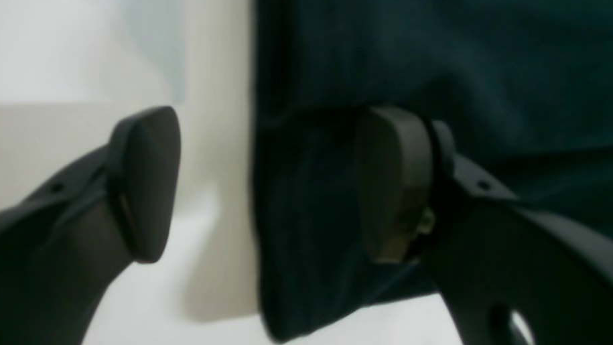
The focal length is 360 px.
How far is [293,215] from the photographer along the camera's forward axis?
0.438 feet

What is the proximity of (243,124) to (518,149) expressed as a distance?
0.115m

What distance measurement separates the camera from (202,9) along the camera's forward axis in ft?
0.390

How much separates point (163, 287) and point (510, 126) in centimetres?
15.2

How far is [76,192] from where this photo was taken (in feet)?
0.236

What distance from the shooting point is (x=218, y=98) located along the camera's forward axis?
127 mm

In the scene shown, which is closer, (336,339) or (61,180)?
(61,180)

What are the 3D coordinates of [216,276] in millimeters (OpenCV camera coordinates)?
(-35, 40, 142)

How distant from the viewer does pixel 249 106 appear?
0.130m

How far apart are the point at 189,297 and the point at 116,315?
0.027m

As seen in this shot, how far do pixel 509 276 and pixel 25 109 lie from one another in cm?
13.8

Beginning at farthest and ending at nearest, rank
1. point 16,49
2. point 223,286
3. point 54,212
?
point 223,286 > point 16,49 > point 54,212

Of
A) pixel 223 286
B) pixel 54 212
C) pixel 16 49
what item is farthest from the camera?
pixel 223 286

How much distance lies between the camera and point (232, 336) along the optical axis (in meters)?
0.149

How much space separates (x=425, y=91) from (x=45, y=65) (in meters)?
0.131

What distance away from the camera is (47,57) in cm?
10.7

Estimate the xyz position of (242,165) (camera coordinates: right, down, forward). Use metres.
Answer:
(-0.024, -0.003, 0.134)

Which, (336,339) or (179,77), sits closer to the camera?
(179,77)

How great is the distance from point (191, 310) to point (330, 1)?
4.94 inches

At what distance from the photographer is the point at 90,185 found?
0.075 metres

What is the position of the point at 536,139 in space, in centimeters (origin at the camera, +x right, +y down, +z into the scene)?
(9.7, -1.4, 16.0)

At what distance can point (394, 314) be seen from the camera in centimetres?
17.4

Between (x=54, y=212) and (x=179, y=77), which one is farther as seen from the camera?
(x=179, y=77)
